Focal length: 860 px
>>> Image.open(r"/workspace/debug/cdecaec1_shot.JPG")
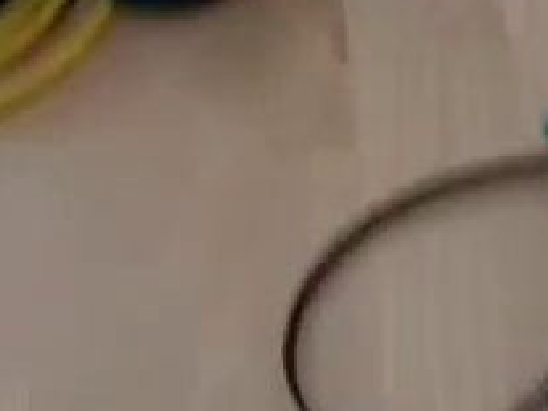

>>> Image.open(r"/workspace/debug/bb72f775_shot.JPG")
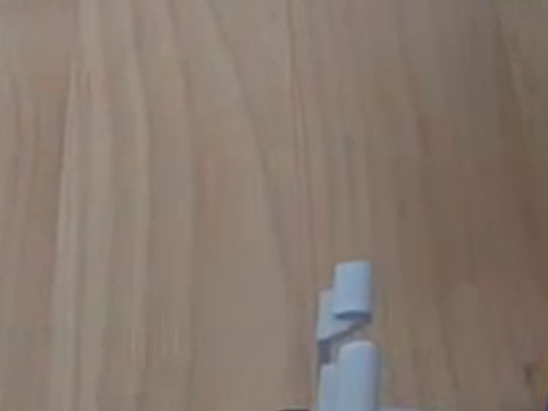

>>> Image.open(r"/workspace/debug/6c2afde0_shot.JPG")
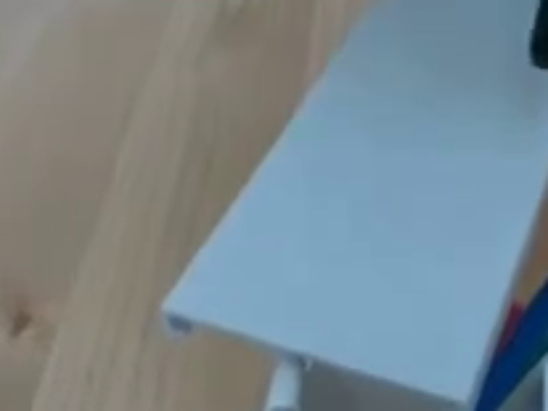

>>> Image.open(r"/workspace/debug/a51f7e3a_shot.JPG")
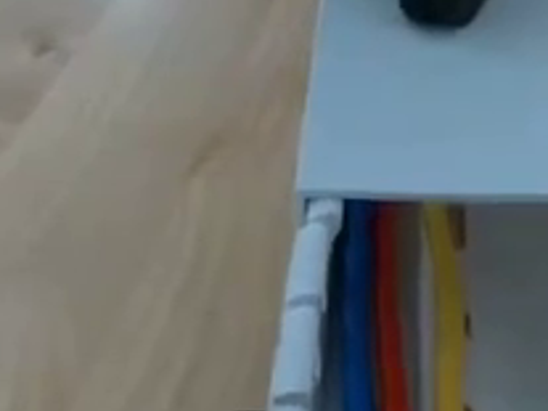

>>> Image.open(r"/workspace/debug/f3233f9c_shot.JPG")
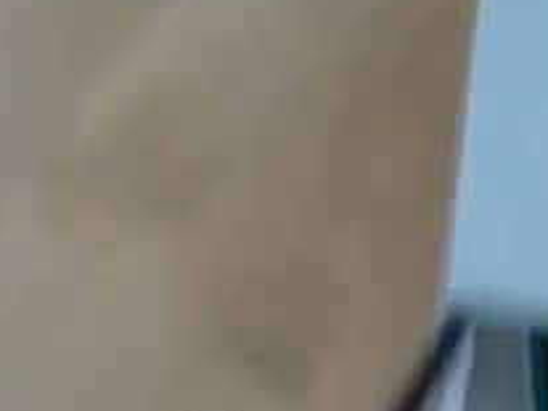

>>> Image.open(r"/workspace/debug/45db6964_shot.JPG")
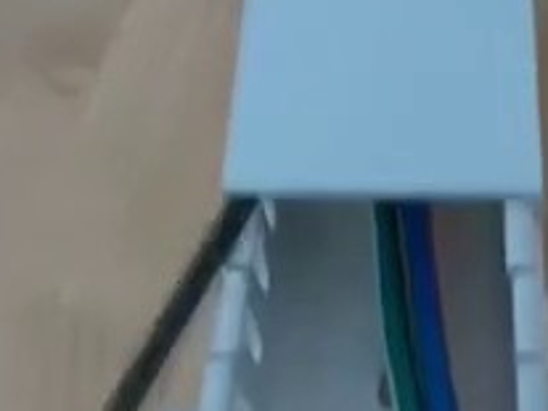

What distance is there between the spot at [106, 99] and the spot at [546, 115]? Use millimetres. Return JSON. {"value_mm": 102}
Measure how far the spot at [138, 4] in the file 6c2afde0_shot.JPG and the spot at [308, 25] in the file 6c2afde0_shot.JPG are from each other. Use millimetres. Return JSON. {"value_mm": 52}
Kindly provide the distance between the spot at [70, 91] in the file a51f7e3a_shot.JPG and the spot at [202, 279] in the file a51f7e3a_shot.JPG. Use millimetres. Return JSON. {"value_mm": 72}
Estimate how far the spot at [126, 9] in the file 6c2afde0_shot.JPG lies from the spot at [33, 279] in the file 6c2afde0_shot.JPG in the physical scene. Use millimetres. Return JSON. {"value_mm": 98}
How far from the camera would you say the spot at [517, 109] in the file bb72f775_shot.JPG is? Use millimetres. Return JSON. {"value_mm": 159}
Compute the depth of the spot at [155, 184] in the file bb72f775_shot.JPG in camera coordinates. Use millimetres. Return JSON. {"value_mm": 158}
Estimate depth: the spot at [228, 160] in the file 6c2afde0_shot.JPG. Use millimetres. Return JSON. {"value_mm": 225}
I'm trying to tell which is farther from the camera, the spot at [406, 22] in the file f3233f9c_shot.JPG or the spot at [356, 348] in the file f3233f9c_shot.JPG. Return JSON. {"value": "spot at [406, 22] in the file f3233f9c_shot.JPG"}
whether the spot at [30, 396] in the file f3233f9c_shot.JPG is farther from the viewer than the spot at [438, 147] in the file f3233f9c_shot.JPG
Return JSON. {"value": false}
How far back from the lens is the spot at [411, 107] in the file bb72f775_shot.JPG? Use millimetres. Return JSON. {"value_mm": 162}
